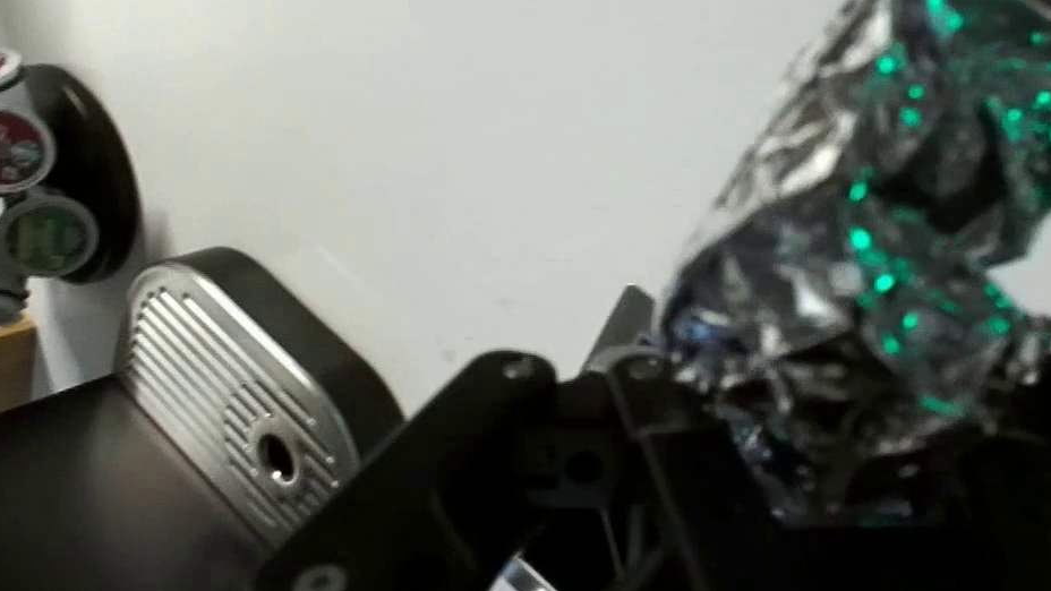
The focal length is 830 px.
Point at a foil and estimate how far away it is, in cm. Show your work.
Location: (852, 343)
Endpoints: (761, 483), (1041, 0)
Apparent size = √((1041 − 761)² + (483 − 0)²) = 558 px
True size ≈ 6.6 cm
Depth = focal length × true size / apparent size = 830 × 6.6 / 558 = 9.8 cm
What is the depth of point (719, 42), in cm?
30.2
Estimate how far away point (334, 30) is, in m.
0.40
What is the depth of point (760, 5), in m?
0.29
